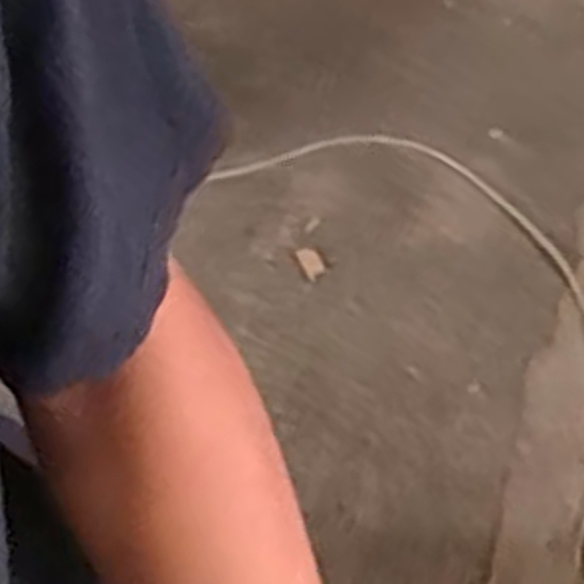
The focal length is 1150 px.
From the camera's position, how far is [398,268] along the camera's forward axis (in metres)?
1.77

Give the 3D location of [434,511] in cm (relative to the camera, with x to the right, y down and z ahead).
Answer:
(19.6, 30.2, 155.7)

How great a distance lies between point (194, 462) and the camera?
1.409 ft

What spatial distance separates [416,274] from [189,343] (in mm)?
1350

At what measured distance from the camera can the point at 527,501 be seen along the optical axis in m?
1.54

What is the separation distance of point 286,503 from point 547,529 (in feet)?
3.77

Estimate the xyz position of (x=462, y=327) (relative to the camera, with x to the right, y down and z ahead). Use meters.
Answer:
(0.257, 0.054, 1.710)

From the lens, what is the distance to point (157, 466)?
1.401 feet

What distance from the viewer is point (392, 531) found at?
1.54 meters

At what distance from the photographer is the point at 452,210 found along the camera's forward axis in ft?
5.94

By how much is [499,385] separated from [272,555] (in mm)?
1253

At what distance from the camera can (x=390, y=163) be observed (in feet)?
6.22

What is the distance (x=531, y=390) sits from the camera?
164.9 centimetres

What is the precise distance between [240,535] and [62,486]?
7.0cm

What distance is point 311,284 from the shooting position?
5.816 ft

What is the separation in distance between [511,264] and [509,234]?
58 mm

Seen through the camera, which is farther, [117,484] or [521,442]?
[521,442]

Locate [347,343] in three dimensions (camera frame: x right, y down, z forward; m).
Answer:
(0.084, 0.077, 1.710)

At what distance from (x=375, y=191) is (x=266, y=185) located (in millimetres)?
191
